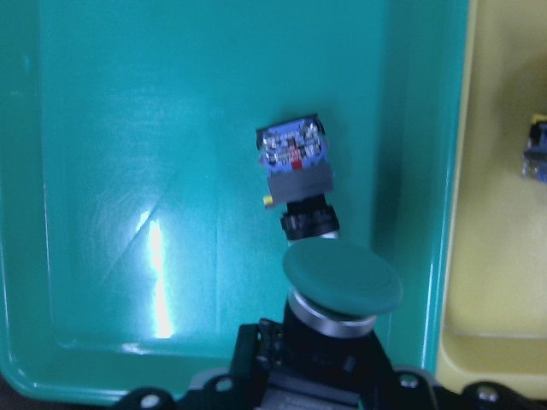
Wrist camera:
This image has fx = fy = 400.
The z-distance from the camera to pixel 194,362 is 24.4 centimeters.
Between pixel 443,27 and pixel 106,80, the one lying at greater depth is pixel 106,80.
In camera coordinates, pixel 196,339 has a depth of 24.6 centimeters.
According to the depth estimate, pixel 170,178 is 23.3 centimeters from the camera.
